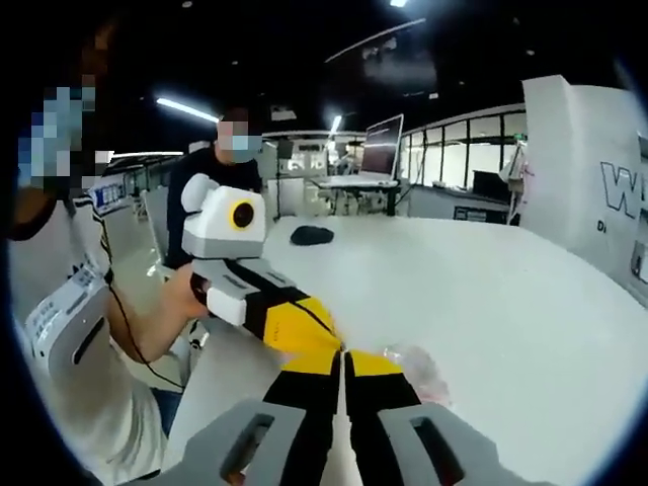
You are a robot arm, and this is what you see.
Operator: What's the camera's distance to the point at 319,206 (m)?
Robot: Approx. 4.111 meters
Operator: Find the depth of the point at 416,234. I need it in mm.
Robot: Approx. 608 millimeters
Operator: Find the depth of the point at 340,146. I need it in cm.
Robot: Approx. 475.3 centimeters
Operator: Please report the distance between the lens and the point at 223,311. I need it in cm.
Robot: Approx. 13.1 centimeters
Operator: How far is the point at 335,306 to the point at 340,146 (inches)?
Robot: Approx. 204.9 inches
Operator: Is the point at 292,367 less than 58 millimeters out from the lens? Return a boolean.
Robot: False
